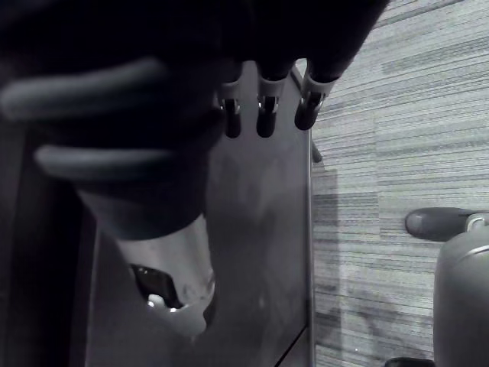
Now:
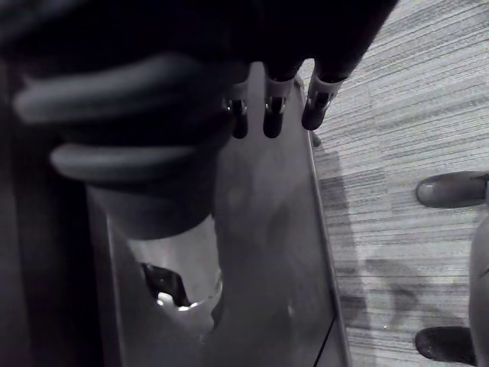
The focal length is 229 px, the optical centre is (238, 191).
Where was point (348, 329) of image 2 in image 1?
[319, 347]
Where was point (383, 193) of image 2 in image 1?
[374, 216]
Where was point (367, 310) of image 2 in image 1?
[342, 330]
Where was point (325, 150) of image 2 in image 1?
[324, 167]
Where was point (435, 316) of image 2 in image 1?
[406, 346]
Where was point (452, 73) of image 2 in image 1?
[455, 113]
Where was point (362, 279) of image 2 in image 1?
[341, 298]
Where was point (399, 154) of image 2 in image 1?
[394, 182]
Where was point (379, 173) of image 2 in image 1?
[372, 197]
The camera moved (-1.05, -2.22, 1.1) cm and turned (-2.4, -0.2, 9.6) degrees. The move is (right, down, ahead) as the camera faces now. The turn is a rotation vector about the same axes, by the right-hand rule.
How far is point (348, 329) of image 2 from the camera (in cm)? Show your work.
Same point in image 1: (319, 347)
Lens distortion: small
With the camera's turn undone = (319, 347) rotated by (2.4, 0.2, -9.6) degrees = (341, 318)
Parallax in y = 318 - 329 = -11 px
Pixels from centre = 318 - 191 = 127 px
Depth = (focal length * move down - pixels from centre * move ahead) / parallax = (229 * (-2.22) - 127 * 1.1) / (-11) = (-508.38 - 139.7) / (-11) = -648.08 / (-11) = 58.9 cm
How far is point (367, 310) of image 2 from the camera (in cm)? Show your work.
Same point in image 1: (342, 330)
Lens distortion: small
With the camera's turn undone = (342, 330) rotated by (2.4, 0.2, -9.6) degrees = (361, 299)
Parallax in y = 299 - 310 = -11 px
Pixels from centre = 299 - 191 = 108 px
Depth = (focal length * move down - pixels from centre * move ahead) / parallax = (229 * (-2.22) - 108 * 1.1) / (-11) = (-508.38 - 118.8) / (-11) = -627.18 / (-11) = 57.0 cm
